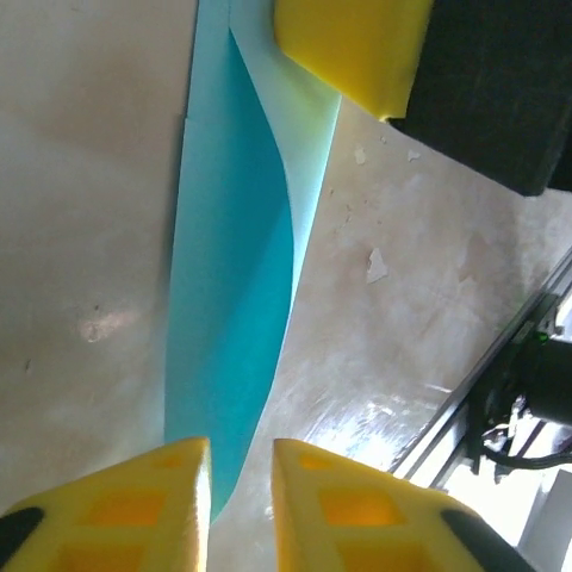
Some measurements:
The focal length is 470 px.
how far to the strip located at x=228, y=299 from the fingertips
4.1 cm, roughly.
